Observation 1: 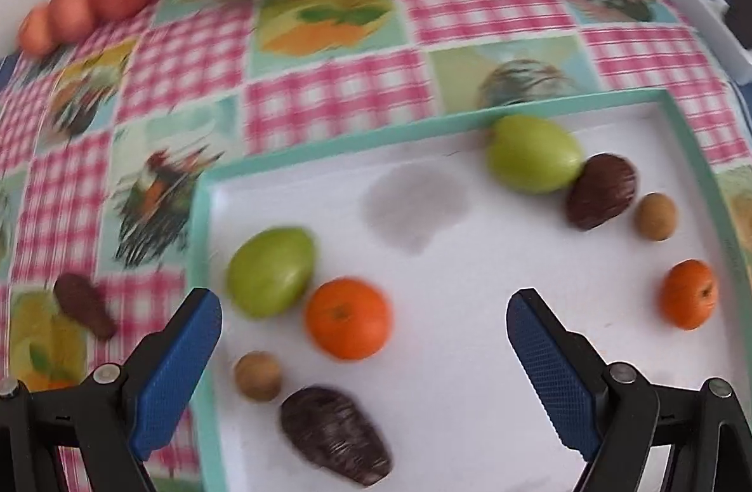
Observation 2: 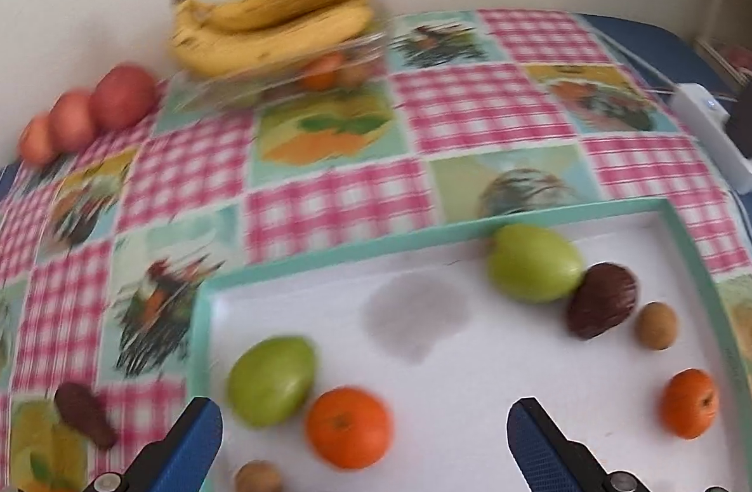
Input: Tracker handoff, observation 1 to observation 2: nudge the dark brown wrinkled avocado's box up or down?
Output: Down.
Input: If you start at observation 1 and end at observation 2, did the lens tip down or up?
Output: Up.
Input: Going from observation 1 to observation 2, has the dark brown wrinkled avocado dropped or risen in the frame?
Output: Dropped.
